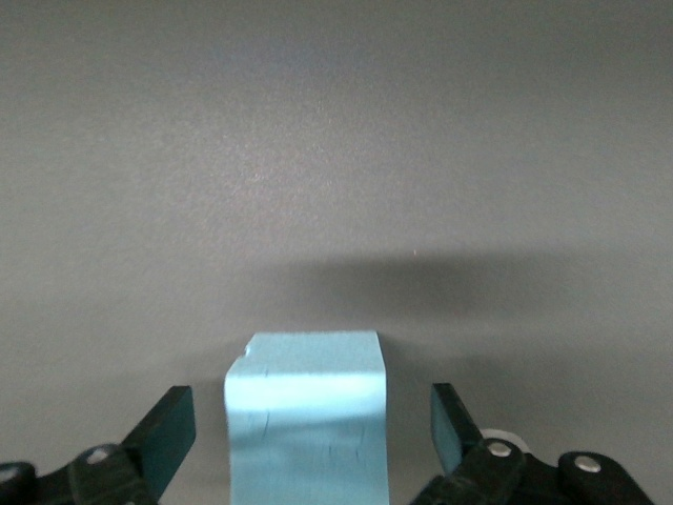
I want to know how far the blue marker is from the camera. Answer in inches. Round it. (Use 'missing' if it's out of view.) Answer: missing
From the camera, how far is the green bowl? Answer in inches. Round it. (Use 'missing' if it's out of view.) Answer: missing
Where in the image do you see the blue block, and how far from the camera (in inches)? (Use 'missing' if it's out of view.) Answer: 307,416, 5 inches
